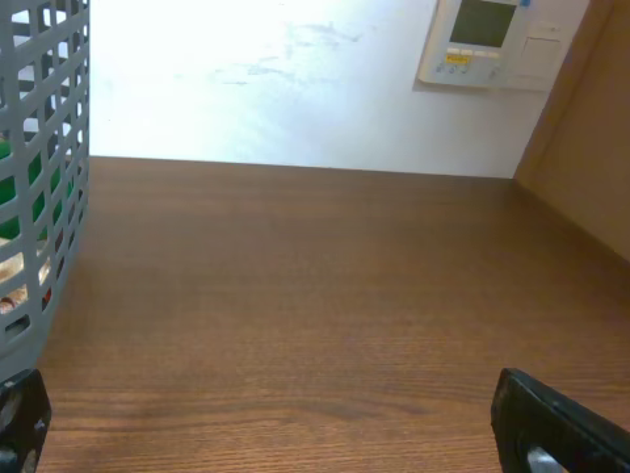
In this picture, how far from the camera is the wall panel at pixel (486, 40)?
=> 60.3 centimetres
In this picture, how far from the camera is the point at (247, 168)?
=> 60.7 centimetres
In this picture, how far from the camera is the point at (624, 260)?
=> 56.9 centimetres
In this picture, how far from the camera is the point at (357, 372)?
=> 32.7 centimetres
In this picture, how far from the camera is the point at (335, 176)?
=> 63.7 centimetres
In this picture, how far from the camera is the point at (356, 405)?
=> 30.2 centimetres
